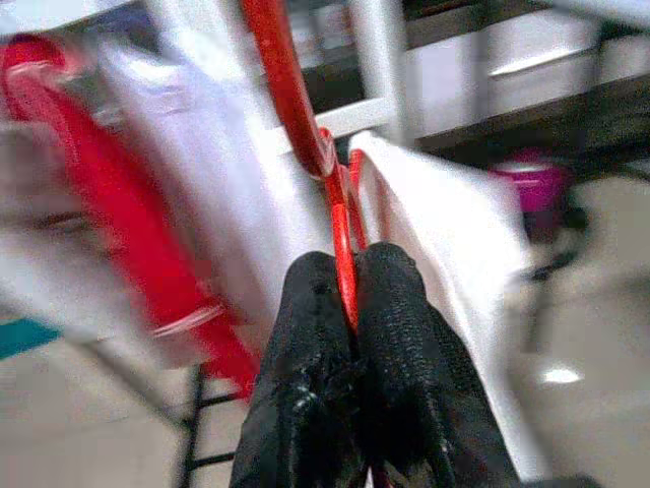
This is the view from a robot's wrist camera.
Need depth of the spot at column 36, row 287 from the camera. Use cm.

42.1 cm from the camera.

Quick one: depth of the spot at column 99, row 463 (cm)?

Roughly 86.9 cm.

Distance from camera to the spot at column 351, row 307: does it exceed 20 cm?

Nope

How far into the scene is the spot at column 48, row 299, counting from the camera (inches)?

Depth: 17.0 in.

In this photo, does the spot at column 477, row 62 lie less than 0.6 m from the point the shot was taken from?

Nope

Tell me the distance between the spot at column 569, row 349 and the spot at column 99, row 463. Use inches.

The distance is about 39.9 in.

